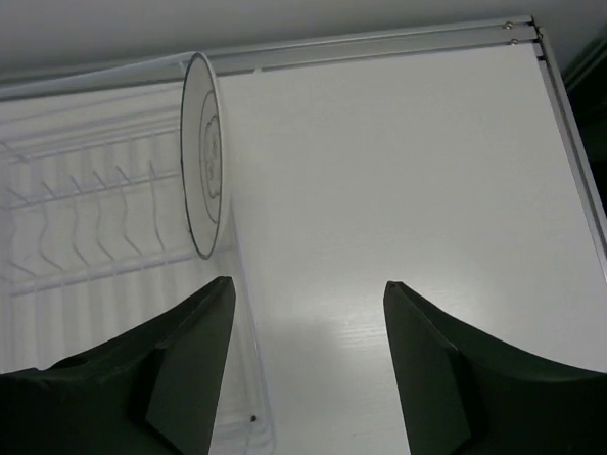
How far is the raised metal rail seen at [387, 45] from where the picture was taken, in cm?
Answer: 55.8
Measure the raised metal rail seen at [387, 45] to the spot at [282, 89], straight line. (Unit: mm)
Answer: 162
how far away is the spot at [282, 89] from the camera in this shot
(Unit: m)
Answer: 0.539
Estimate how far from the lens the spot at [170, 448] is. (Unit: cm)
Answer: 8.8
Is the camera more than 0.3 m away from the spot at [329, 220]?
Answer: Yes.
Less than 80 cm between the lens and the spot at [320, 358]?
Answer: Yes.
